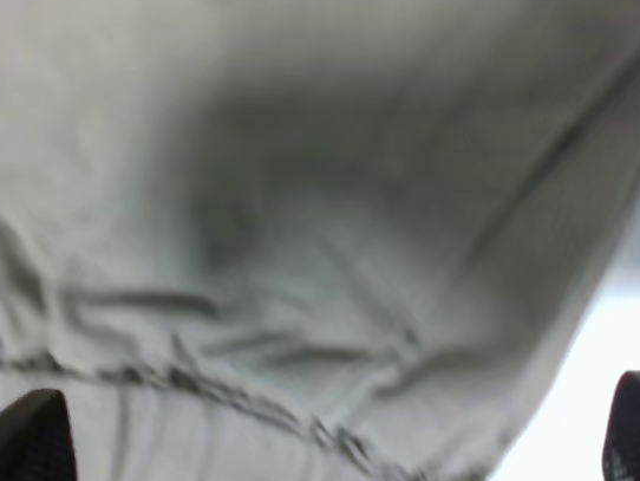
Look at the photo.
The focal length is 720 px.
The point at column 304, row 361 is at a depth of 16 centimeters.
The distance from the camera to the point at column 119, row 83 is 14 centimeters.
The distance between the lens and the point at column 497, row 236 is 15 centimeters.
